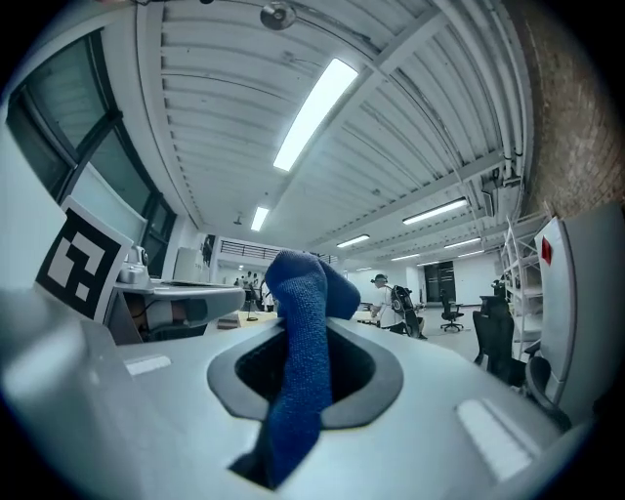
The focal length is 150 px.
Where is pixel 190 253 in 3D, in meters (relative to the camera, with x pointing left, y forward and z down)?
(2.595, 2.637, 0.188)

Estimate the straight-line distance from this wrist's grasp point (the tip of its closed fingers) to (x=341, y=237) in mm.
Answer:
4138

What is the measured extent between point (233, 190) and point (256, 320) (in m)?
2.244

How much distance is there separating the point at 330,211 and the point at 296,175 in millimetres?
1455

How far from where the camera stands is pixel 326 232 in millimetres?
4347

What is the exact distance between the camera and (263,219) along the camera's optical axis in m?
2.731

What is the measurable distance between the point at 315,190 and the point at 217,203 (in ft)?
7.118

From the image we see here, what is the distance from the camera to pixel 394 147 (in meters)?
1.472

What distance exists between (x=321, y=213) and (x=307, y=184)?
3.326 feet

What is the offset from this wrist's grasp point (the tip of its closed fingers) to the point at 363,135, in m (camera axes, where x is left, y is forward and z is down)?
(-0.595, 1.271, -1.287)

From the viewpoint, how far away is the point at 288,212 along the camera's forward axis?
3236mm

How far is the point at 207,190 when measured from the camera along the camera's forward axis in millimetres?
2367

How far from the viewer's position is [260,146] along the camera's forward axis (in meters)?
1.572

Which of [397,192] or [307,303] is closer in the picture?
[307,303]

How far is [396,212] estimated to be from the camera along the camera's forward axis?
8.482ft

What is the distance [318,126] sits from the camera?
3.328ft

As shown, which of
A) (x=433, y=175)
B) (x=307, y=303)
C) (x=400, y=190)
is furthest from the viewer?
(x=400, y=190)

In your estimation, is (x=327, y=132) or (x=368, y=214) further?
(x=368, y=214)

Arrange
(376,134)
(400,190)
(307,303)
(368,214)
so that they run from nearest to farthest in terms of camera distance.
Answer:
1. (307,303)
2. (376,134)
3. (400,190)
4. (368,214)

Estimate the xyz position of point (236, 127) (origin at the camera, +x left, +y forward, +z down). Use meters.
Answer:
(0.834, 1.274, -1.312)

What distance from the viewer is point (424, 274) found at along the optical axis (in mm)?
5110

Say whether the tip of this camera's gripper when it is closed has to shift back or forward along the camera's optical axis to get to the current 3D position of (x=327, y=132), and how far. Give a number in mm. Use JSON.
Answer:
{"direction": "forward", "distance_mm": 1105}

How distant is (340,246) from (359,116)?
3508 millimetres

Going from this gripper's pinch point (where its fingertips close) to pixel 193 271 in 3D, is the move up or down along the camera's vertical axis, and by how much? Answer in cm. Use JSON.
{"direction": "down", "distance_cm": 53.2}

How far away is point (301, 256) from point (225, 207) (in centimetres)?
358.1

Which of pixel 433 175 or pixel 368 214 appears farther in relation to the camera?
pixel 368 214

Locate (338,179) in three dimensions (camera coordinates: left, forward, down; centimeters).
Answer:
(-41.5, 213.9, -101.4)
